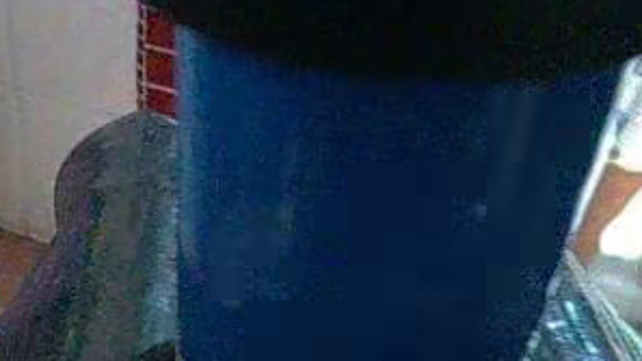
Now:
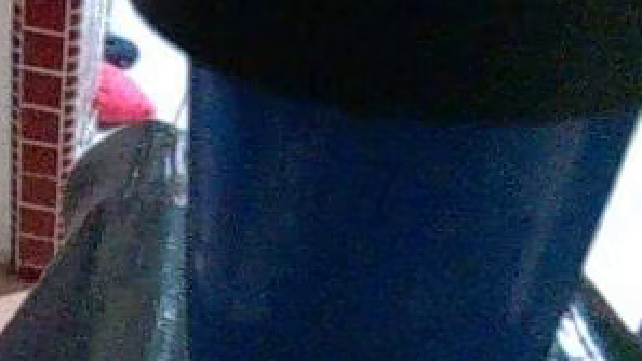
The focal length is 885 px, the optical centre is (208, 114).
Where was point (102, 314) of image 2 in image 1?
on the gripper
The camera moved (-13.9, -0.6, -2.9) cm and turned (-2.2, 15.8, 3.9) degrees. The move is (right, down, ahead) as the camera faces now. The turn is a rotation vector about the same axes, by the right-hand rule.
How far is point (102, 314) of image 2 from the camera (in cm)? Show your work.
In image 1: it moves with the camera, so can't triangulate
Depth ≈ 6.4 cm
